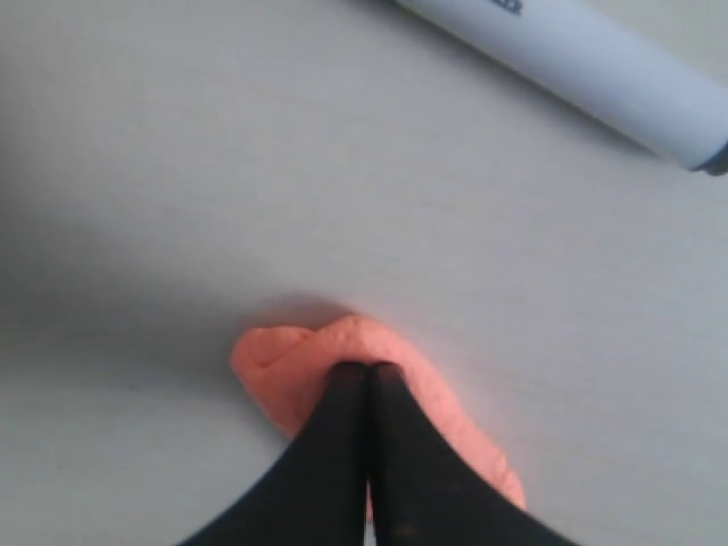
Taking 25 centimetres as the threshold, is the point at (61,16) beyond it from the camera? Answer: no
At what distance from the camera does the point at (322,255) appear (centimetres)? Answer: ~12.3 centimetres
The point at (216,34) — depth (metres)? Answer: ~0.112 metres
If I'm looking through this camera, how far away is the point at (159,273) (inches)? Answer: ~5.0 inches
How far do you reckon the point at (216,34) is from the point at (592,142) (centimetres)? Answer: ~7.8 centimetres
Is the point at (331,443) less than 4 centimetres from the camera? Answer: no
